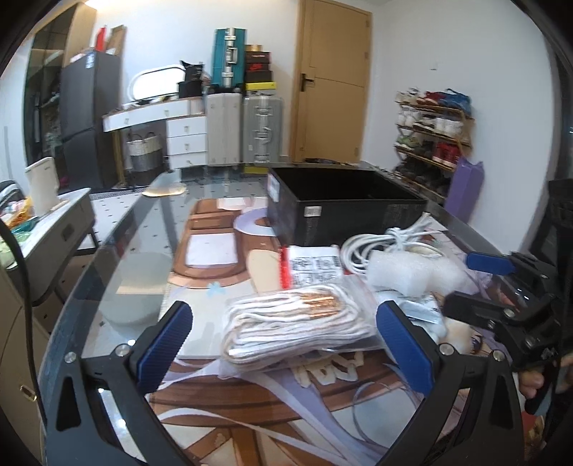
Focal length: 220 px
### I want to know how far the spot at (423, 276) is from the camera.
a. 8.6 cm
b. 14.7 cm
b

### Is the spot at (425, 107) further back in the scene than the spot at (314, 362)?
a. No
b. Yes
b

### Which of the two, the spot at (434, 130) or the spot at (396, 74), is further from the camera?
a. the spot at (396, 74)
b. the spot at (434, 130)
a

### How far off is the spot at (408, 171) from whoever took this picture?
a. 112.1 cm
b. 56.3 cm
c. 79.5 cm
d. 158.2 cm
d

### What distance separates the spot at (259, 400) from the camera?
a. 10.9 cm
b. 5.2 cm
a

### I need the actual distance from the spot at (425, 107) to the spot at (396, 74), not the on-screen one.
a. 82.2 cm
b. 18.3 cm
c. 30.3 cm
d. 49.9 cm
a

